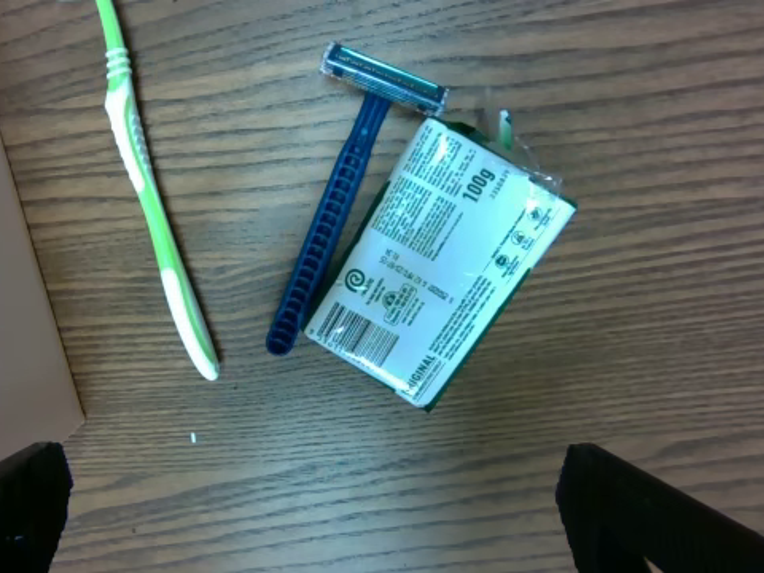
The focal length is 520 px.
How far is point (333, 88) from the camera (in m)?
0.189
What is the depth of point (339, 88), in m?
0.189
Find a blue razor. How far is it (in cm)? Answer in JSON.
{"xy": [390, 86], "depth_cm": 17.2}
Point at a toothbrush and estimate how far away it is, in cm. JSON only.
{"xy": [121, 101], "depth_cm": 18.9}
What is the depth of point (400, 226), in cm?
17.0
